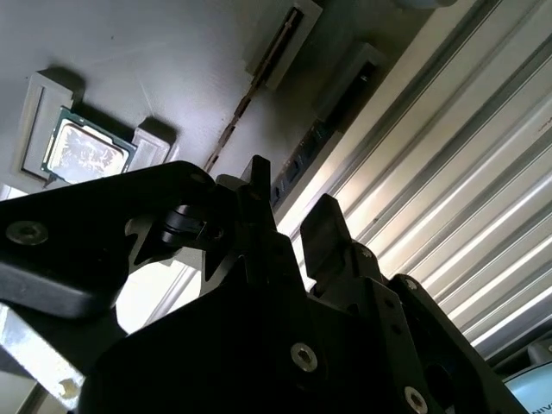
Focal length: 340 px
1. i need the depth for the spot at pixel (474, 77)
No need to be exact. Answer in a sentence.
The camera is separated from the spot at pixel (474, 77) by 17 centimeters.
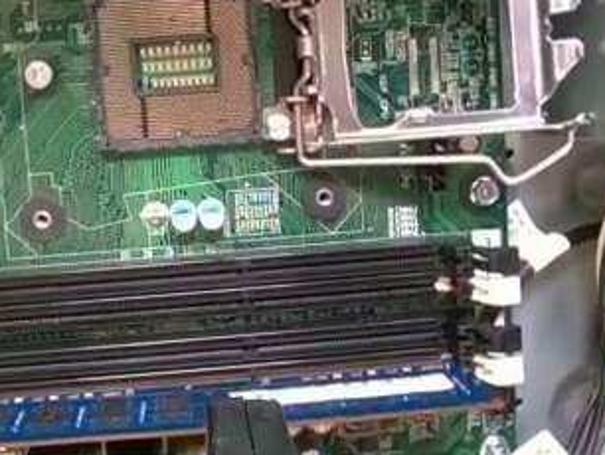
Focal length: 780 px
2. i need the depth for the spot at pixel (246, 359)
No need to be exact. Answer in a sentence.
The camera is separated from the spot at pixel (246, 359) by 21 centimeters.
